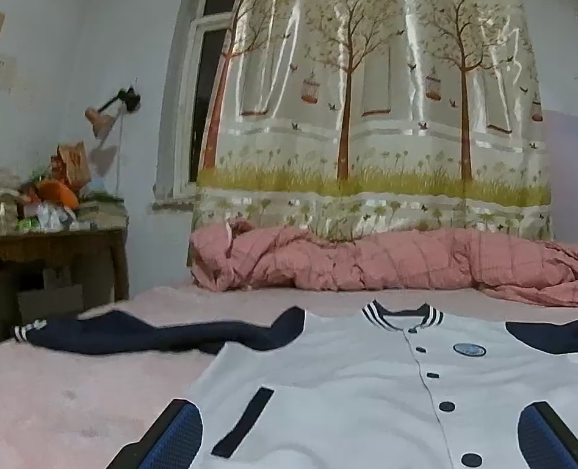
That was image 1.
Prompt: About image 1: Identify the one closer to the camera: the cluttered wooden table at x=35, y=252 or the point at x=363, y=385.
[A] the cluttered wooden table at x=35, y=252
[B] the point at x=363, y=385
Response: B

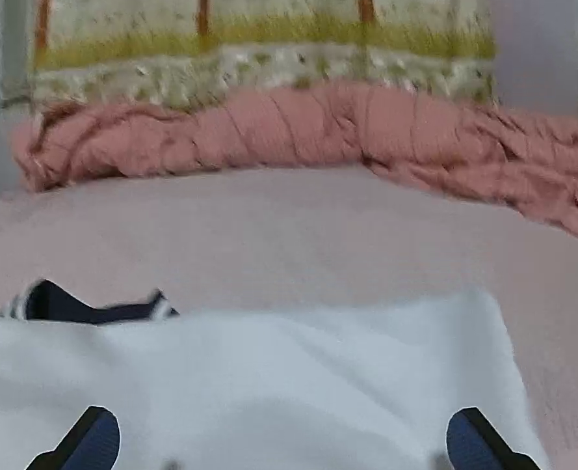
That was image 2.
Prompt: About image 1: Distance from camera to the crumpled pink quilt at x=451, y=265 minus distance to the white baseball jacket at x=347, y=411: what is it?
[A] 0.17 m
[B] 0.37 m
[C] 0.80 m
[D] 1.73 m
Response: C

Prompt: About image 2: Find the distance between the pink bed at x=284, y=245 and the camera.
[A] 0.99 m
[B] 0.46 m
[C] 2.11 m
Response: B

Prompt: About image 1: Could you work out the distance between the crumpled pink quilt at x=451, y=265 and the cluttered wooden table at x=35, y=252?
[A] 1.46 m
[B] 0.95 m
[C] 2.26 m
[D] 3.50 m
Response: A

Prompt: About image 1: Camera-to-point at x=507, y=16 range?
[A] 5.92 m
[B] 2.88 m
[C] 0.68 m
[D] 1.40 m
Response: D

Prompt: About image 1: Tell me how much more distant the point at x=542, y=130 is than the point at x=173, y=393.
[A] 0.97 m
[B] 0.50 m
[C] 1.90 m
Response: A

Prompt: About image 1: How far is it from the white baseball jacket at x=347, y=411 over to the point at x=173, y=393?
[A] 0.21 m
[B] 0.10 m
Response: A

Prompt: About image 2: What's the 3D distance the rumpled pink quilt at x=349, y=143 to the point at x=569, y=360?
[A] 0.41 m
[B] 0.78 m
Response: B

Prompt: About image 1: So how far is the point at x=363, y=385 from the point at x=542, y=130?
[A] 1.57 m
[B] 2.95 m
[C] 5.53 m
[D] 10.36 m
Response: A

